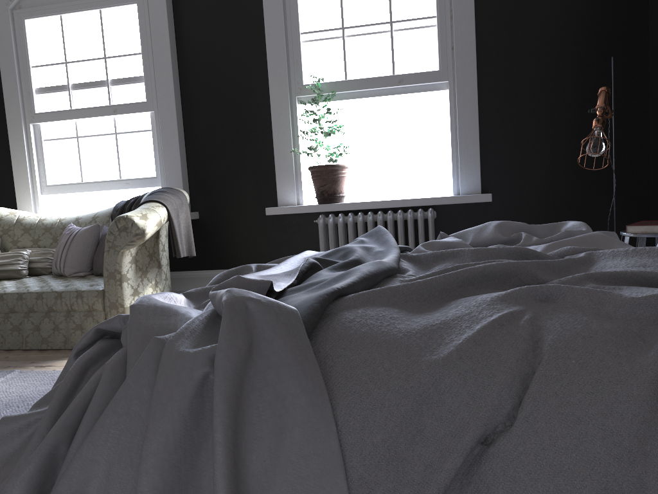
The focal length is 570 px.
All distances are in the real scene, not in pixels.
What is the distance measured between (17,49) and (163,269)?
302 cm

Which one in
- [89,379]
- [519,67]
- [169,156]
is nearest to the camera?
[89,379]

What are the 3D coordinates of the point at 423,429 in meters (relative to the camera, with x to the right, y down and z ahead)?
(0.19, 0.35, 1.15)

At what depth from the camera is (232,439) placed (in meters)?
1.11

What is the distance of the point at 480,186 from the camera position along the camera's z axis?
496 cm

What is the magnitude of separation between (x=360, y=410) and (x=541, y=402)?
0.36 m

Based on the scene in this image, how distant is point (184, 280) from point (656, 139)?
174 inches

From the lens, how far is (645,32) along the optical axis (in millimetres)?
4699

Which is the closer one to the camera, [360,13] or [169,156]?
[360,13]

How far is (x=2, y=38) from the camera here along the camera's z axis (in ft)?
18.6

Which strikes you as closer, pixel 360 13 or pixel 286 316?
pixel 286 316

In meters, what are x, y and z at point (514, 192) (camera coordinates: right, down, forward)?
(1.64, -0.59, 5.04)

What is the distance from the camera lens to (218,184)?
18.2 ft

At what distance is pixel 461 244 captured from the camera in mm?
2389

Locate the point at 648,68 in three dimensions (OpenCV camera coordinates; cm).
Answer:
(265, -157, 473)

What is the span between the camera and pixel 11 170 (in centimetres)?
597

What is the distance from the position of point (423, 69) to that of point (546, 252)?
11.0 ft

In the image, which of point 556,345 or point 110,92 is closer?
point 556,345

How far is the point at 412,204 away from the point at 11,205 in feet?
13.9

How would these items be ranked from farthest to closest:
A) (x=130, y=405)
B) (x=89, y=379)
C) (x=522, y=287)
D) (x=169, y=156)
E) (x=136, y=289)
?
(x=169, y=156) > (x=136, y=289) > (x=522, y=287) > (x=89, y=379) > (x=130, y=405)

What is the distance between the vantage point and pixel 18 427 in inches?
52.1

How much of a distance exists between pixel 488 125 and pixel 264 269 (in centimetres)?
332

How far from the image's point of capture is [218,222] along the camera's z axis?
5603 millimetres
